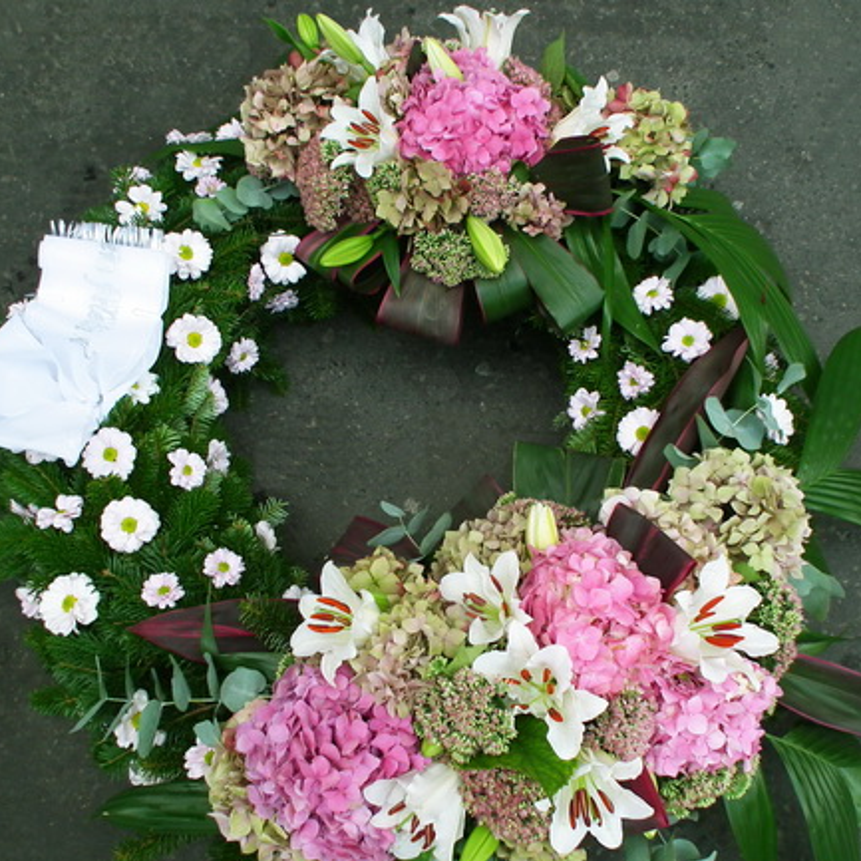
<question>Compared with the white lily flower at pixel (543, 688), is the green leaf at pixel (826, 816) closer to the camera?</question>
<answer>no</answer>
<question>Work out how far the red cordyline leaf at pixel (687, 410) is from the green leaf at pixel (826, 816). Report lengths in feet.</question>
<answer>about 1.7 ft</answer>
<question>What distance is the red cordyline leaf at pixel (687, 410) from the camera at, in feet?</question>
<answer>about 5.2 ft</answer>
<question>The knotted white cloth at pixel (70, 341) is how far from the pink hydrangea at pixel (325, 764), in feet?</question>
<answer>about 2.1 ft</answer>
